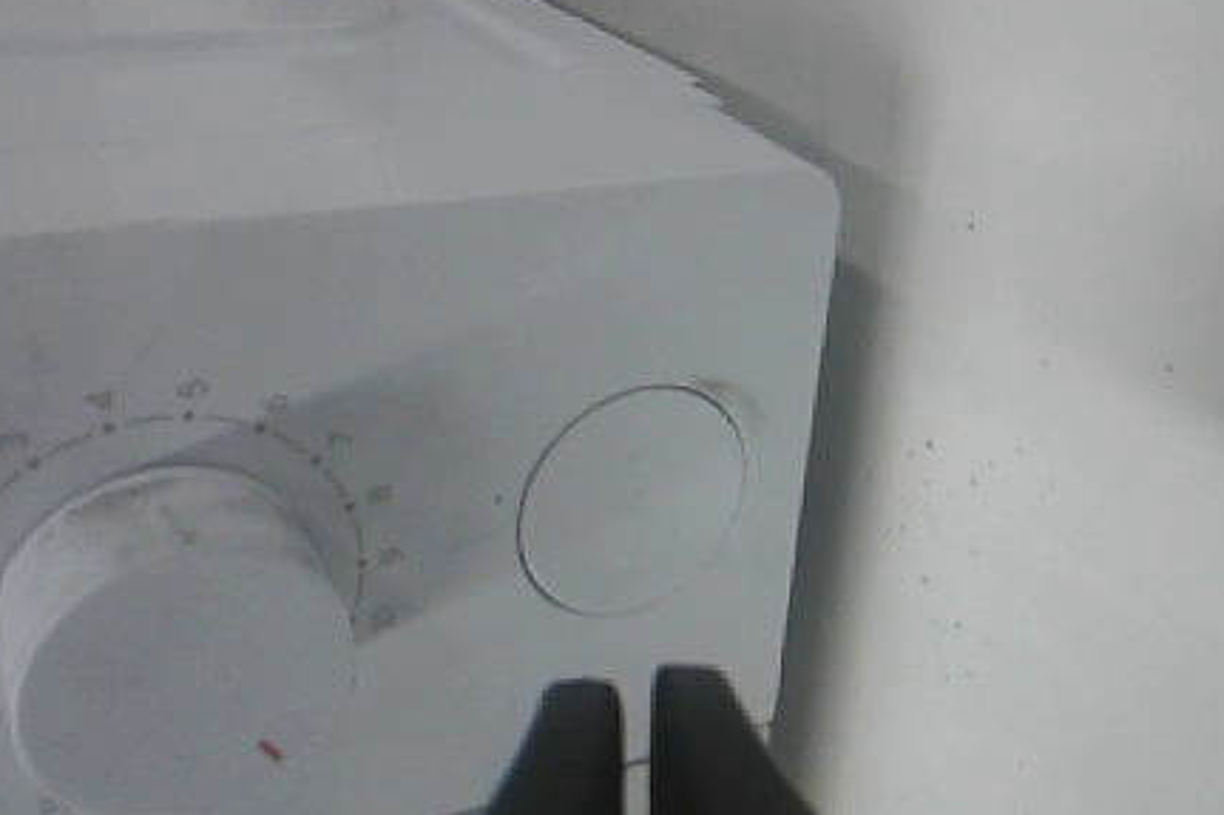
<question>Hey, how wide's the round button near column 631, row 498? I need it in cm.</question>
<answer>Around 3.4 cm</answer>
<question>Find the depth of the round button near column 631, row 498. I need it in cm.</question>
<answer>Around 18.9 cm</answer>
